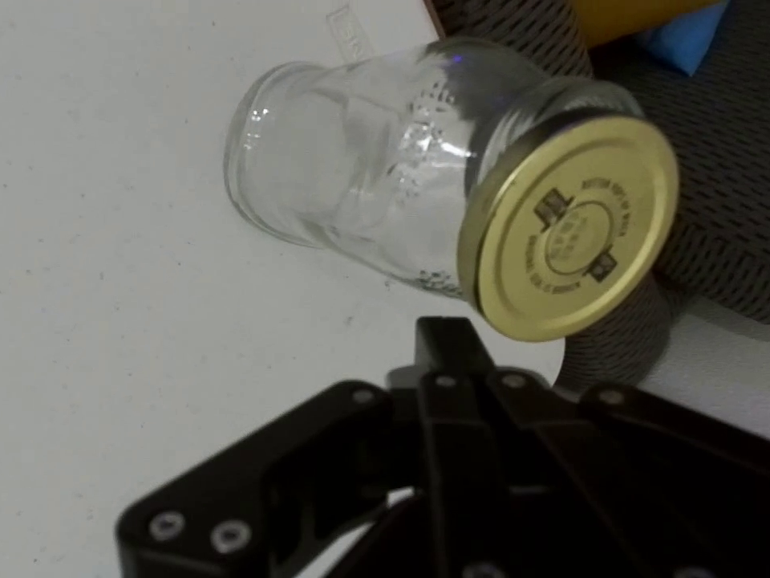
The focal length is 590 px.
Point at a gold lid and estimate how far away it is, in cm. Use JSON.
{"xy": [568, 227], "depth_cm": 15.5}
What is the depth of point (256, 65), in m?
0.28
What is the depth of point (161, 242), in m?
0.28
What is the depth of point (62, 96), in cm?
23.8
